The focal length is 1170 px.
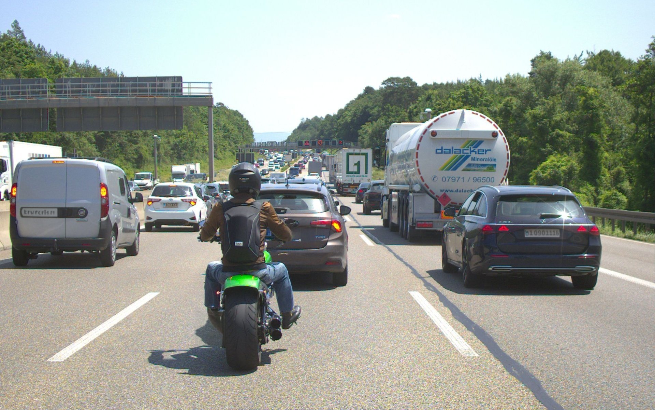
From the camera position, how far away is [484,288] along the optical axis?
16241 mm

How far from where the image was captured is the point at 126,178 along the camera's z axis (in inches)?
832

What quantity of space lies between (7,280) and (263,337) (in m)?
9.55

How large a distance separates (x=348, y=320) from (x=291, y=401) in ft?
15.1

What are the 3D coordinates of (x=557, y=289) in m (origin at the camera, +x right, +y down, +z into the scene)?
(3.32, 1.26, 16.75)

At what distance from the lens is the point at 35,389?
8490 millimetres

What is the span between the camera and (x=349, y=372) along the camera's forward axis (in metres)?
9.34

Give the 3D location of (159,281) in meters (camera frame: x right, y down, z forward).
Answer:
(-2.47, 1.19, 17.45)

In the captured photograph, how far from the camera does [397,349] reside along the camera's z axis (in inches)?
420

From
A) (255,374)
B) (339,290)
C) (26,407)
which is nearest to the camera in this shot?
(26,407)

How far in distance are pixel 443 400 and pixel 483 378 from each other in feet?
3.14

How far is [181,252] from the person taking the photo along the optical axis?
24522mm

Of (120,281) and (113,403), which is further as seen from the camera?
(120,281)

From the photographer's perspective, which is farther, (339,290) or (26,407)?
(339,290)

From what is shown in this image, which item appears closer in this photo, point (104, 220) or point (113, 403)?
point (113, 403)

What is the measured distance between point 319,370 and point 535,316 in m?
4.70

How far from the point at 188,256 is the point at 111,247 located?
12.1 ft

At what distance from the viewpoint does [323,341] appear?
11.1 metres

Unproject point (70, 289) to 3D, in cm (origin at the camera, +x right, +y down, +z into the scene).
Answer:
(-358, 123, 1638)

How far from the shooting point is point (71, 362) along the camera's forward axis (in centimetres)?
979

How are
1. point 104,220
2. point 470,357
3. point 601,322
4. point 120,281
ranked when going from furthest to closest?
point 104,220, point 120,281, point 601,322, point 470,357

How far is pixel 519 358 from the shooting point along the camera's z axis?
33.4 feet

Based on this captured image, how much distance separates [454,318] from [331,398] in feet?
16.9
